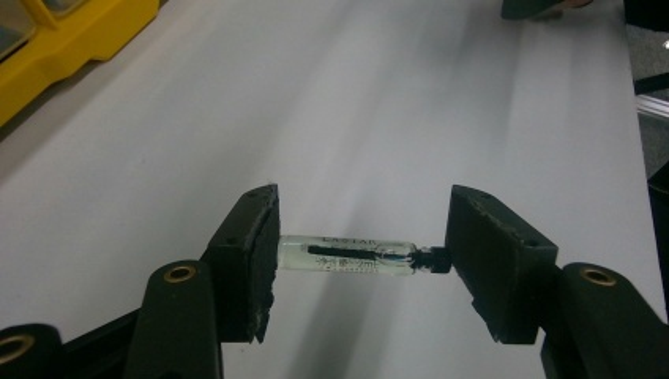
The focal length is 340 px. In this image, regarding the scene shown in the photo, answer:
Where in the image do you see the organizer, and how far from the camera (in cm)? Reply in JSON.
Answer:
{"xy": [70, 38], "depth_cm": 17.7}

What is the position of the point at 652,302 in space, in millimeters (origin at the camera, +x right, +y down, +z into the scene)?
(151, 54, 162)

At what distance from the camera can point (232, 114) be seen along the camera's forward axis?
19.3 cm

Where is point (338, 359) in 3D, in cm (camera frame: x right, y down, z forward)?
(0.2, 6.8, 13.8)

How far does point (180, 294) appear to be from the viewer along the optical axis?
0.061 m

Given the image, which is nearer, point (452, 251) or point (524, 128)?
point (452, 251)

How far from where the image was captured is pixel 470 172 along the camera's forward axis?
18.9cm

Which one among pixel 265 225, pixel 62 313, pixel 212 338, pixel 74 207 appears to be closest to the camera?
pixel 212 338

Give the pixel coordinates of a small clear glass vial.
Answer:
[347,258]

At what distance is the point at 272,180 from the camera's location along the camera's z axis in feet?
0.574

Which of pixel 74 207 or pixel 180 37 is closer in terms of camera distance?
pixel 74 207

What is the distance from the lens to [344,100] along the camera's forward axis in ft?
0.678

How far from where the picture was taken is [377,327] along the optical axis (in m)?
0.145

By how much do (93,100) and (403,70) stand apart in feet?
0.605

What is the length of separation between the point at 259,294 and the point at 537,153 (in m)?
0.189

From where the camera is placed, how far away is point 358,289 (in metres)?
0.152

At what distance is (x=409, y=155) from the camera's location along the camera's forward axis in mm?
191

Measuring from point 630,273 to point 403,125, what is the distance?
0.449ft

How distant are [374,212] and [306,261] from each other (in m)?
0.090
